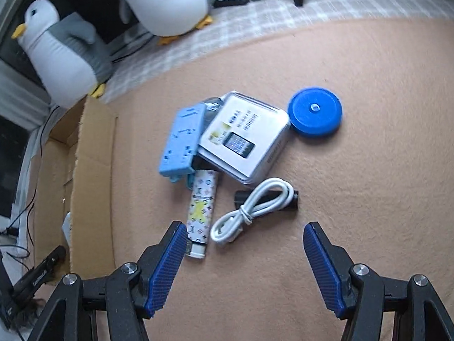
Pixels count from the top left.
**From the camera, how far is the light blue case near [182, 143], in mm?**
194 millimetres

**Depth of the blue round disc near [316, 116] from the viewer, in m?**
0.179 metres

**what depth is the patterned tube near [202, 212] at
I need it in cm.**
19.0 centimetres

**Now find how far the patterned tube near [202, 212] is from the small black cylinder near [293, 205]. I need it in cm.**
7.9 centimetres

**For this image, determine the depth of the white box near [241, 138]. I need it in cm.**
18.4 centimetres

